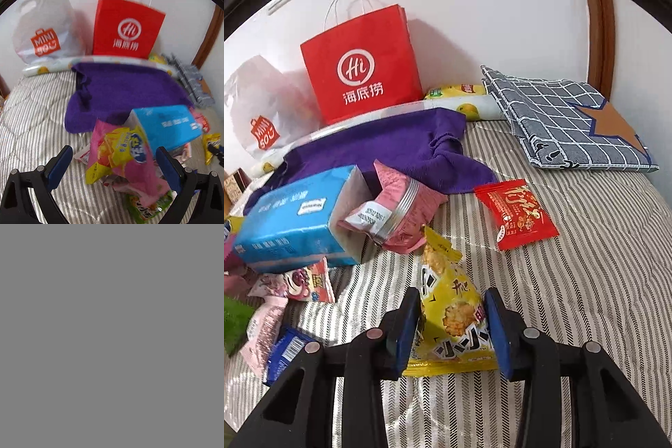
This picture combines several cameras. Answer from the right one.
**Which sits further from the lens, the purple cloth at [392, 152] or the small yellow foil snack packet at [450, 311]?**
The purple cloth lies farther out.

**How far does the camera sit from the surface at [393, 325]?**
Its depth is about 3.2 inches.

**Quick one: how much further out is the surface at [349, 224] than the surface at [511, 388]?**
2.0 inches behind.

**How far apart are the surface at [563, 367] and the grey-striped quilted bed at [609, 276] in real space, point to point?**
Looks like 4.7 inches.

